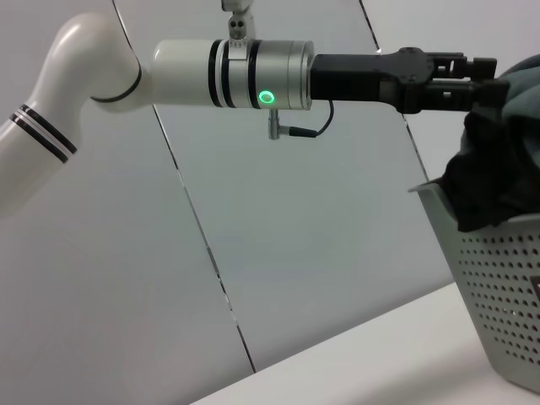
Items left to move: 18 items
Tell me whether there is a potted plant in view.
No, there is no potted plant in view.
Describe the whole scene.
A white robot arm with black bands reaches across the view, its black gripper next to dark fabric at a perforated grey basket. The basket stands on a white surface. Behind it is a plain pale grey wall divided by thin dark seams.
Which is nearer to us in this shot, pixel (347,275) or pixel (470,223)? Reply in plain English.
Between pixel (347,275) and pixel (470,223), the one closer to the camera is pixel (470,223).
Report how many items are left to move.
18 items
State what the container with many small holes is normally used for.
Holding laundry or other household items.
